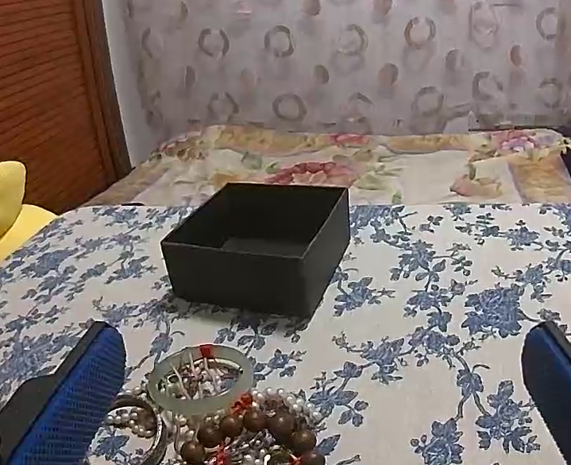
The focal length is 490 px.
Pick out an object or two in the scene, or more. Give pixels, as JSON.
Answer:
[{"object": "silver bangle", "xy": [126, 451]}, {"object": "pale green jade bangle", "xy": [200, 381]}]

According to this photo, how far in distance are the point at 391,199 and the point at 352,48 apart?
1174 mm

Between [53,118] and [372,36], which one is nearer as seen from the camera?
[53,118]

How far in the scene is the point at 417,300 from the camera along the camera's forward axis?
1.252 feet

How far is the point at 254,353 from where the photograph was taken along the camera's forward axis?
1.159 ft

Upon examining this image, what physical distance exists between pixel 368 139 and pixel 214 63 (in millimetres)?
1065

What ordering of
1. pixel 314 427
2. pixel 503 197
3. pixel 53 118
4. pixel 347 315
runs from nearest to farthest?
1. pixel 314 427
2. pixel 347 315
3. pixel 503 197
4. pixel 53 118

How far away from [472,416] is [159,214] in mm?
440

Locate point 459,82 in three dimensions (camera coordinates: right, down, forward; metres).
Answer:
(0.790, -0.680, 2.058)

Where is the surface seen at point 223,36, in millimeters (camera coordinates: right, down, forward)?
(-306, -924, 2182)

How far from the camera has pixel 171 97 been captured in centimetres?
238.7

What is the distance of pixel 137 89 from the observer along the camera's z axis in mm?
2407

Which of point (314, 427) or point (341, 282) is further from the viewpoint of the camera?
point (341, 282)

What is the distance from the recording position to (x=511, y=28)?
6.152 ft

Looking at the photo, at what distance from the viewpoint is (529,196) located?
108.2 centimetres

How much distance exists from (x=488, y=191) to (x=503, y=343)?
2.995 ft

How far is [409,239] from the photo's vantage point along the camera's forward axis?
0.468m

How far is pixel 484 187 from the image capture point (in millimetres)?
1167
